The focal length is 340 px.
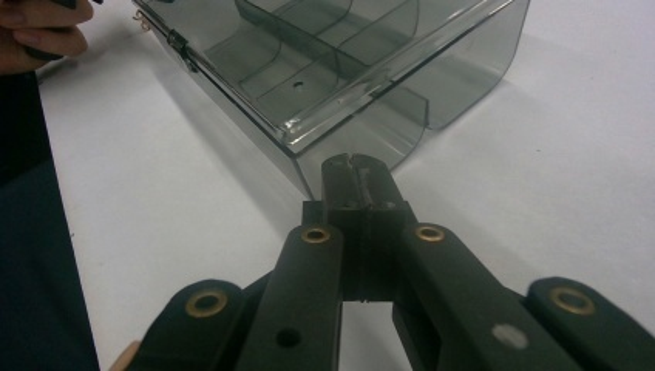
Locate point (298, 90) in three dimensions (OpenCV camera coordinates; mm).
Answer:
(-16, -55, 195)

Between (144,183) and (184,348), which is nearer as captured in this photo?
(184,348)

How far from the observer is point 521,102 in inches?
6.15

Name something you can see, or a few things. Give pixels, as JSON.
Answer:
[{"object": "box", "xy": [348, 47]}]

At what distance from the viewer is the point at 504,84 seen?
0.165m

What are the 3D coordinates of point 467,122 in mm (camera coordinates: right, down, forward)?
(66, -29, 157)

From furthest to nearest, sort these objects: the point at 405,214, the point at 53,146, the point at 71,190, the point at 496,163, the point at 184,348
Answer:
the point at 53,146 > the point at 71,190 > the point at 496,163 > the point at 405,214 > the point at 184,348

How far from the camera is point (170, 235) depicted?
15.5cm

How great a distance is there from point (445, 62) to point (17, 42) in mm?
312

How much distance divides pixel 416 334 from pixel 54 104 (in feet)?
1.003

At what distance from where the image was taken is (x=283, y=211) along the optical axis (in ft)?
0.485

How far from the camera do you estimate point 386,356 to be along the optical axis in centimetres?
10.8

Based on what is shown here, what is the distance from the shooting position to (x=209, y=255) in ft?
0.473

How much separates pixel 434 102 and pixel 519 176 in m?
0.045

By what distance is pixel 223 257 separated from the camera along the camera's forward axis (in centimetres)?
14.2

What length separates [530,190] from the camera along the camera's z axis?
130 millimetres

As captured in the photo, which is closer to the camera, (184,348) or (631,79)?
(184,348)
